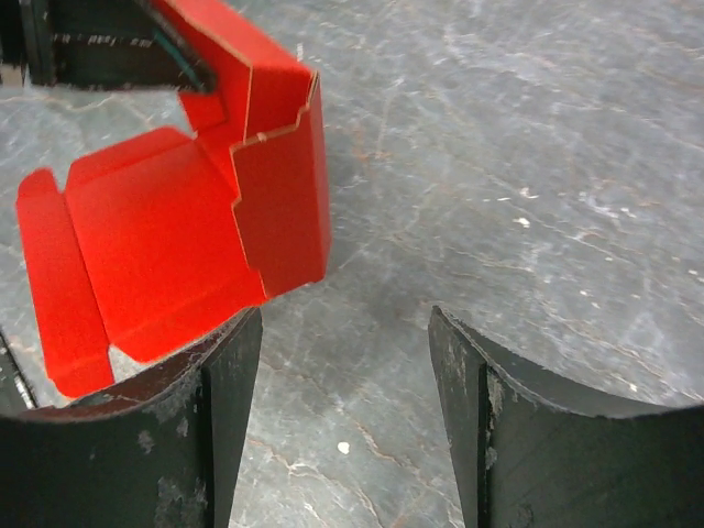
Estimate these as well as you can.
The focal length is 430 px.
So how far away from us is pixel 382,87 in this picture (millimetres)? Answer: It's 368 millimetres away.
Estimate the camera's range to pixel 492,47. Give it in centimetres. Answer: It's roughly 37.4 centimetres from the lens.
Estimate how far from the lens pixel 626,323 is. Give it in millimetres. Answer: About 287 millimetres from the camera.
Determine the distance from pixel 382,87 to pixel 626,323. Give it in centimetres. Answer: They're about 26.2 centimetres apart.
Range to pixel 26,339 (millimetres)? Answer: Pixel 26,339 sits about 314 millimetres away.
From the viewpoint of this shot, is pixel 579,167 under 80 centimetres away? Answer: yes
